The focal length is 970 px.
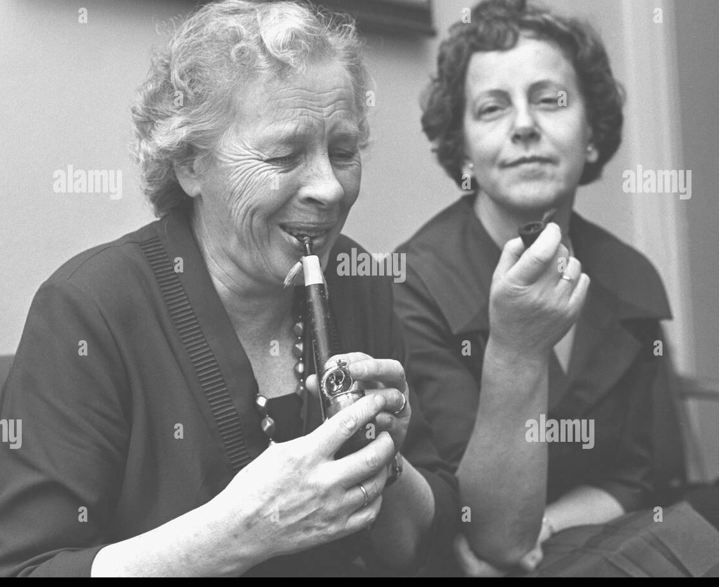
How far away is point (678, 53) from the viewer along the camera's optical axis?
1.73 metres

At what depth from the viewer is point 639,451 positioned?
1.47 metres

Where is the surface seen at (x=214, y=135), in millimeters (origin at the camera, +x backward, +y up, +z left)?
(-1043, 169, 156)

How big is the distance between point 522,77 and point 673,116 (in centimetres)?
44

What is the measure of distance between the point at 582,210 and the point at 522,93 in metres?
0.30

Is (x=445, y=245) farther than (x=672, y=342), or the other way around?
(x=672, y=342)

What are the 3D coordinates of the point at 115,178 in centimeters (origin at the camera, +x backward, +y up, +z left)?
(-122, 14, 30)

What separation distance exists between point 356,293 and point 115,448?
0.36 meters

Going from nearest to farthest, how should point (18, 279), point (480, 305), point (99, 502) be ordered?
1. point (99, 502)
2. point (18, 279)
3. point (480, 305)

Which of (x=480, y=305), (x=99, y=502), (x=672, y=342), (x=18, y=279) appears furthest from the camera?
(x=672, y=342)

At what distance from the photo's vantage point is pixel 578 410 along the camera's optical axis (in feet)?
4.63

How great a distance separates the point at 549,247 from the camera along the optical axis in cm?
116

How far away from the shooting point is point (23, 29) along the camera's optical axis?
3.73ft

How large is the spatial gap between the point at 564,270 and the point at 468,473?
28 centimetres

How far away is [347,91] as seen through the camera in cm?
108

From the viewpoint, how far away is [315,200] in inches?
41.1

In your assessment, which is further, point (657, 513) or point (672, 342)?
point (672, 342)

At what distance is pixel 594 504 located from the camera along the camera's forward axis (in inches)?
55.1

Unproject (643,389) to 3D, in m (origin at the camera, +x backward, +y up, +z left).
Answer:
(-1.50, -0.15, -0.44)

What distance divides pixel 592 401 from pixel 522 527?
0.92 ft

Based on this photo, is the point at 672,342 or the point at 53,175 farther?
the point at 672,342

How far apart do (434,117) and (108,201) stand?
1.72ft

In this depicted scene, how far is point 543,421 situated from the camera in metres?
1.22
